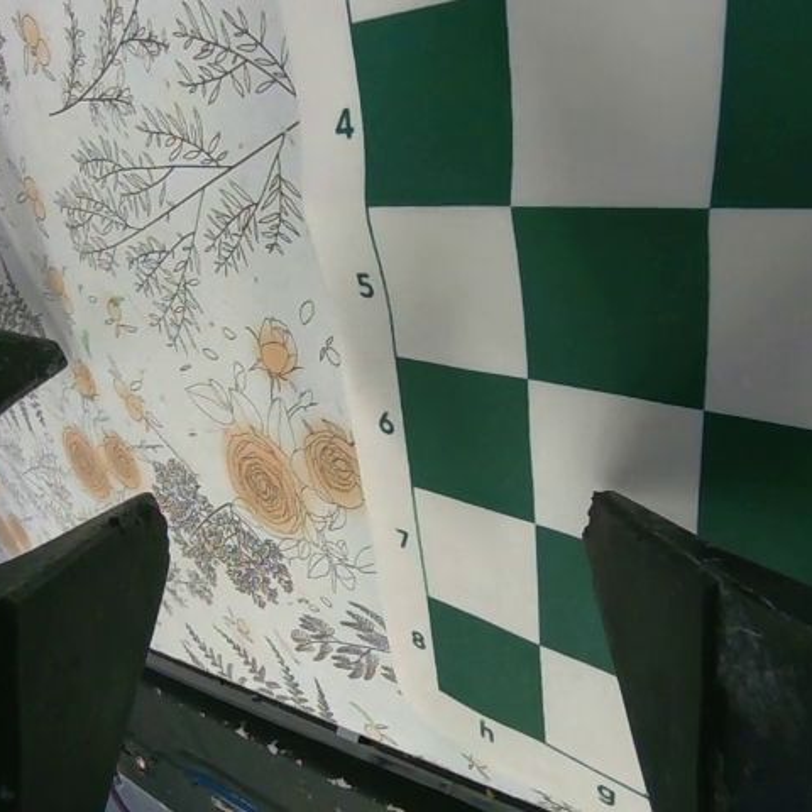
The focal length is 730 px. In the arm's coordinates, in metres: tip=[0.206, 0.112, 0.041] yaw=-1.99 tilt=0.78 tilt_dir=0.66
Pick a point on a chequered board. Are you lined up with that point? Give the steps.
Chequered board: pixel (729, 219)
Going straight down, the gripper lands at: (478, 432)
Offset right in the picture ≈ 0.045 m
Offset up in the picture ≈ 0.058 m
Picture right, in the arm's axes = (cos(yaw), sin(yaw)) = (cos(-1.99), sin(-1.99)) = (-0.407, -0.913)
Picture up, in the arm's axes = (-sin(yaw), cos(yaw)) = (0.913, -0.407)
Move = offset right × picture right + offset up × picture up = 0.045 × (-0.407, -0.913) + 0.058 × (0.913, -0.407) = (0.035, -0.065) m
New position = tip + move = (0.206, 0.112) + (0.035, -0.065) = (0.241, 0.047) m
Length of the move = √(0.035² + (-0.065)²) = 0.074 m
Lined up (within 0.02 m)? 0.074 ≥ 0.02, so no
